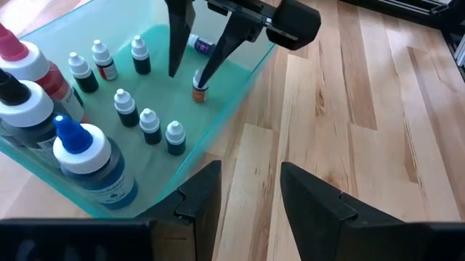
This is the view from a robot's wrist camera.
### From the camera's perspective, should a hand pushing the blue-capped bottle at (88, 153) sideways away from the gripper start on its left or right side?
Right

### A curtain is raised over the photo from its bottom edge. Which of the pink-capped bottle at (25, 62) or the blue-capped bottle at (88, 153) gets covered first?
The blue-capped bottle

### Someone directly in front of the camera, looking back at it, wants to face the blue-capped bottle at (88, 153). Should they turn left or right?
Right

### If pixel rows were numbered from the bottom of the photo upward, which of the blue-capped bottle at (88, 153) or the pink-capped bottle at (25, 62) would sit on a lower-numbered row?
The blue-capped bottle

